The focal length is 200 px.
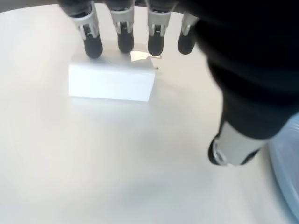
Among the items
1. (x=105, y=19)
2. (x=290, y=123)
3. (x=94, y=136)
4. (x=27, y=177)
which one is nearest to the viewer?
(x=27, y=177)

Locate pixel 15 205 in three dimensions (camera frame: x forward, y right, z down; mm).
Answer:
(66, -64, 43)

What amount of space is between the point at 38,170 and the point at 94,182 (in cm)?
3.1

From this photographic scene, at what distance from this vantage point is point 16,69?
0.452ft

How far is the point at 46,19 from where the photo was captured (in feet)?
0.811

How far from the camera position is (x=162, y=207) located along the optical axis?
3.40 inches

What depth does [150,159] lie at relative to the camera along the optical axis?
107 millimetres

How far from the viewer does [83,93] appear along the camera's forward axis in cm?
12.9

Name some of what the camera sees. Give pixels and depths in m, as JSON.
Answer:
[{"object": "charger", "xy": [110, 83], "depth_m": 0.127}]

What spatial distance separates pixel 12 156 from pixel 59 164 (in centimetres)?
3.0

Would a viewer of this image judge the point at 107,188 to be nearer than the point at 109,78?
Yes

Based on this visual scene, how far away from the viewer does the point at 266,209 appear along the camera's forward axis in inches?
3.71

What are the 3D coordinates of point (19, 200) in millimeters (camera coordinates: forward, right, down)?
(68, -62, 41)

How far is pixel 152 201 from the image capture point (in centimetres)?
8.8

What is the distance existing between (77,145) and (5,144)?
0.047m

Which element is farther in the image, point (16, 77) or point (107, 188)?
point (16, 77)

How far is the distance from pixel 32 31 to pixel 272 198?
31.7cm

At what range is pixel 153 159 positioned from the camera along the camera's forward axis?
10.7 cm
